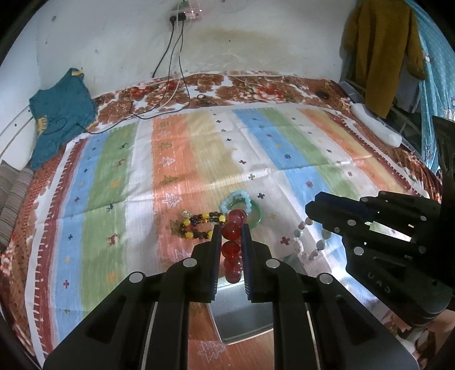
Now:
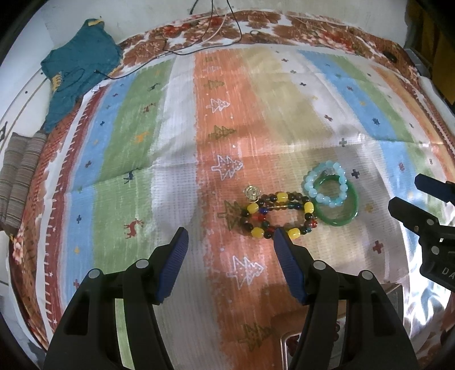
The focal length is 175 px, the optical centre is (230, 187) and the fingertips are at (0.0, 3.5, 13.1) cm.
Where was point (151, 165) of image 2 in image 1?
[124, 200]
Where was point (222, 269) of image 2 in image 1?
[168, 257]
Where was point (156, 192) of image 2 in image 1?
[128, 216]
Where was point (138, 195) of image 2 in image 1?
[116, 219]
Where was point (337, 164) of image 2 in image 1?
[243, 191]
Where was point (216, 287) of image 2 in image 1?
[165, 267]
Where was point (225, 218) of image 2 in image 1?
[170, 229]
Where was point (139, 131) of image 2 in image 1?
[114, 179]
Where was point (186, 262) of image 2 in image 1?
[147, 255]
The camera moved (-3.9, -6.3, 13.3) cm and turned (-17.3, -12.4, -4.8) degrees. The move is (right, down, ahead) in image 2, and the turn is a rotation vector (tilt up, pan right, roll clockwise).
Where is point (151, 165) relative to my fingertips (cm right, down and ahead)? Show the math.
Match in image 1: (124, 200)
Lens distortion: too large to triangulate
Depth ~ 23.8 cm
Right of the camera ~ -11.7 cm
Down from the camera ~ -3.3 cm
Offset = (right, down, depth) - fingertips = (-11.7, -3.3, 23.8) - (0.0, 3.5, 13.1) = (-11.7, -6.8, 10.7) cm
Between the fingers? no
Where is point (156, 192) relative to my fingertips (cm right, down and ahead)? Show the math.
Match in image 1: (128, 216)
Lens distortion: too large to triangulate
Depth ~ 22.0 cm
Right of the camera ~ -9.9 cm
Down from the camera ~ 0.6 cm
Offset = (right, down, depth) - fingertips = (-9.9, 0.6, 22.0) - (0.0, 3.5, 13.1) = (-9.9, -2.9, 8.9) cm
Between the fingers? no
